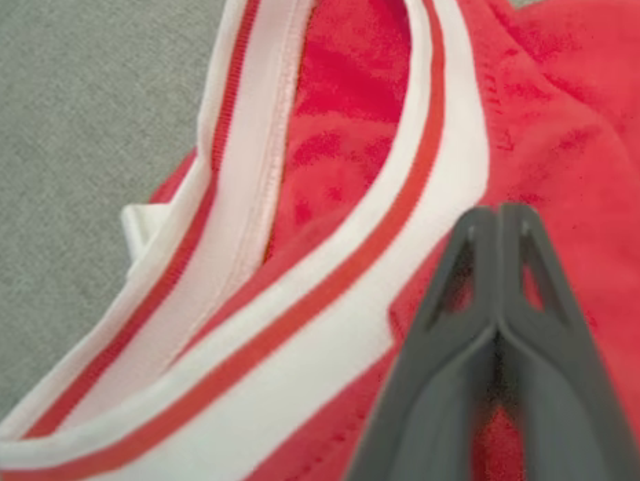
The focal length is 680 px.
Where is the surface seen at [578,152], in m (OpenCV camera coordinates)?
(0.053, -0.018, 0.133)

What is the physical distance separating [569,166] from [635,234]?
2.0cm

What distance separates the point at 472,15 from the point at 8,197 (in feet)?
0.56

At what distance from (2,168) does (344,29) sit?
5.63 inches

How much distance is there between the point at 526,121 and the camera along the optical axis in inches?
5.53

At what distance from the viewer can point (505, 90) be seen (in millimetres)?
147

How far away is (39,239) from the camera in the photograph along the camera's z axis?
0.776 feet

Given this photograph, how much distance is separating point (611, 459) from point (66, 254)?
7.70 inches

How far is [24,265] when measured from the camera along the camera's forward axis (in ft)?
0.77

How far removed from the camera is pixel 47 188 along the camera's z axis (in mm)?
244

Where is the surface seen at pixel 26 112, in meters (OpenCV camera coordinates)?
(-0.102, -0.046, 0.265)

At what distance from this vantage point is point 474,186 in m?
0.13

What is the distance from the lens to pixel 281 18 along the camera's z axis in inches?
7.16

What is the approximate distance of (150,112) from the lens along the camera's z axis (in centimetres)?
23.8

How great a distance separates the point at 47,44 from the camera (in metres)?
0.28

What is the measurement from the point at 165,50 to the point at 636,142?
0.17 meters

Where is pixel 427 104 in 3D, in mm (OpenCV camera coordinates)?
(22, -28, 139)
